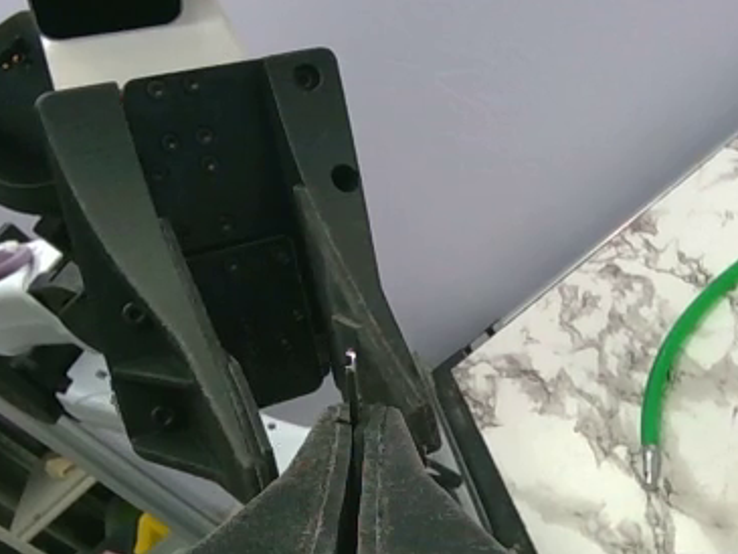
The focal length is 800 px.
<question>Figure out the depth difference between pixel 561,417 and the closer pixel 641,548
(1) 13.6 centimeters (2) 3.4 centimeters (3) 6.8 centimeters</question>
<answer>1</answer>
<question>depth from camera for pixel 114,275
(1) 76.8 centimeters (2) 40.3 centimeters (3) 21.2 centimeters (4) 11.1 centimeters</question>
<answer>3</answer>
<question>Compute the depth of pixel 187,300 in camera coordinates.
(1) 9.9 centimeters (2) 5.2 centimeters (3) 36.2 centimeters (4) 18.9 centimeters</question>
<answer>4</answer>
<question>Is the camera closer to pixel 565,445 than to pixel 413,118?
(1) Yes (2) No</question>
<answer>1</answer>
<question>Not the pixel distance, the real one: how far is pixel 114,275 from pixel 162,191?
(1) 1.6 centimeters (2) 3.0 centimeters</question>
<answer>2</answer>
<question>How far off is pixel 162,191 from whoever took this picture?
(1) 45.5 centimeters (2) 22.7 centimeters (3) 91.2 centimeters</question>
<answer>2</answer>
